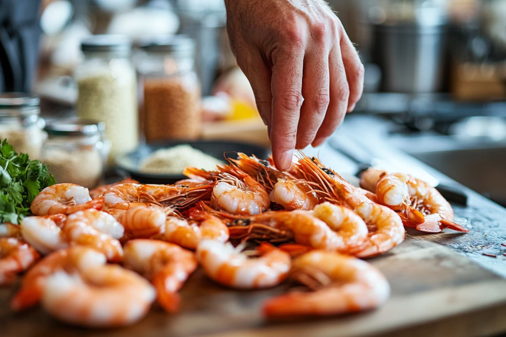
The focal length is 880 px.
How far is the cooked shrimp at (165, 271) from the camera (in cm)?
53.7
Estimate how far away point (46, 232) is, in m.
0.548
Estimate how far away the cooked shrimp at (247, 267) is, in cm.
52.3
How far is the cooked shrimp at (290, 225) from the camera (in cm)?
56.4
